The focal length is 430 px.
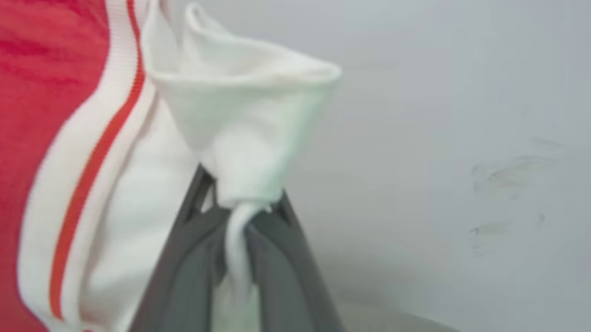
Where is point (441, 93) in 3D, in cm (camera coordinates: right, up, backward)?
(15.5, 7.9, -47.5)

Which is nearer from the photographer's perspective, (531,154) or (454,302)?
(531,154)

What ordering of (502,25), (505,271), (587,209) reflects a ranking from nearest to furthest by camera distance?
(502,25)
(587,209)
(505,271)

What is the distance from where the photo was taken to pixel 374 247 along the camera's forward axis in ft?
2.071

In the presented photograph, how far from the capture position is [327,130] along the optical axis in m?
0.495

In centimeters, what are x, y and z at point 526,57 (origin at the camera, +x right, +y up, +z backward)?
(23.2, 11.1, -45.4)

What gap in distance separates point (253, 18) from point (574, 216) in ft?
1.639

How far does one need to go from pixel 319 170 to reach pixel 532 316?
19.09 inches

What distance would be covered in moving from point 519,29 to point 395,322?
1.089 feet

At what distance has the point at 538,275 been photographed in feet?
2.250

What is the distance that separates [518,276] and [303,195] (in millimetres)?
365

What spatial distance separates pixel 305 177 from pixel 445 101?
18.2 centimetres

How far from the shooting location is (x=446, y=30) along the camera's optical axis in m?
0.430

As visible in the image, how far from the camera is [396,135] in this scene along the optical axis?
506mm

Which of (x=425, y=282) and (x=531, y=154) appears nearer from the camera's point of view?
(x=531, y=154)

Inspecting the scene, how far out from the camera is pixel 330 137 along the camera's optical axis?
502 mm

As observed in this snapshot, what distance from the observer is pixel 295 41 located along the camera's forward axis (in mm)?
423

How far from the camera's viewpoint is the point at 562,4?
1.376 feet

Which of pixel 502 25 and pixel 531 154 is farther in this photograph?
pixel 531 154

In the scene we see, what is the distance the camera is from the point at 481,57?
1.481 feet

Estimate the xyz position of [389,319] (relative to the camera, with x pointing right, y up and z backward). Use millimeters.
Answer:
(102, -170, -501)

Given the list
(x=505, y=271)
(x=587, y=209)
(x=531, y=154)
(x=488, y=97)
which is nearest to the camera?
(x=488, y=97)

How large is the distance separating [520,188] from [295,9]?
1.213 ft
